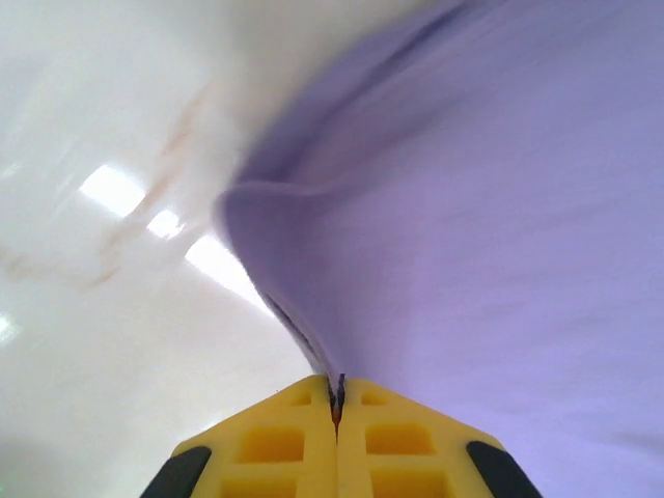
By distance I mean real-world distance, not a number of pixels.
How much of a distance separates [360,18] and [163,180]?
8.3 centimetres

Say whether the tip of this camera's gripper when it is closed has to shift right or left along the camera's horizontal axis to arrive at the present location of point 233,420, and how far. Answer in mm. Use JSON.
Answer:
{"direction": "left", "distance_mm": 19}

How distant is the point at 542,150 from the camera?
0.496 ft

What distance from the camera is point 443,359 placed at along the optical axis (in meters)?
0.191

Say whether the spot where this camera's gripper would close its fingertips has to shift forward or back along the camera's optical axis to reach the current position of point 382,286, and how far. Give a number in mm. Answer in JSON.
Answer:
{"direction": "forward", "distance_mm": 76}

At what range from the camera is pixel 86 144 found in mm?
131

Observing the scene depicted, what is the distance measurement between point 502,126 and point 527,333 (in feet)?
0.327

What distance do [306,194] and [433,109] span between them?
0.053 m

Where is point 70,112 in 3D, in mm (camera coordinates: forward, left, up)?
(126, 82, 43)

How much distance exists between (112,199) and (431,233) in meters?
0.118

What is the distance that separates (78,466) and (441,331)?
18.5 centimetres

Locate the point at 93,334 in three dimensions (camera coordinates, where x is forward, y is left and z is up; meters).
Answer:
(0.163, 0.096, -0.035)

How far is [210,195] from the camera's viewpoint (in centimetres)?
14.3

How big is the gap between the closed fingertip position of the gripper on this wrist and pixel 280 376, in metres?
0.096

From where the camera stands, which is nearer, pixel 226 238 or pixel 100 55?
pixel 100 55

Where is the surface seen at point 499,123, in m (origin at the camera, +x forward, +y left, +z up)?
(0.145, -0.060, 0.045)

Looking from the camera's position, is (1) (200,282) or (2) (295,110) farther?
(1) (200,282)

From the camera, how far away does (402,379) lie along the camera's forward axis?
0.633 ft

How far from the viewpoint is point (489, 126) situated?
0.477 feet

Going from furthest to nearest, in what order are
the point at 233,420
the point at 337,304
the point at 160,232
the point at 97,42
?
the point at 337,304 > the point at 160,232 > the point at 97,42 > the point at 233,420

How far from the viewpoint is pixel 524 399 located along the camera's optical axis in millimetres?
211

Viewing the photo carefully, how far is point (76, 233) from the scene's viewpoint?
0.471 feet

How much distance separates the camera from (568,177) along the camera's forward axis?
15.7 centimetres

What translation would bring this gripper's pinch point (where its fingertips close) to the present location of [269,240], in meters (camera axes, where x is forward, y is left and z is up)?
(0.059, 0.025, 0.038)

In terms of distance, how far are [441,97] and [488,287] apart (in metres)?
0.084

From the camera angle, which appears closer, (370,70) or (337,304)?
(370,70)

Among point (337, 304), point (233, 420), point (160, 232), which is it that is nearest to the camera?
point (233, 420)
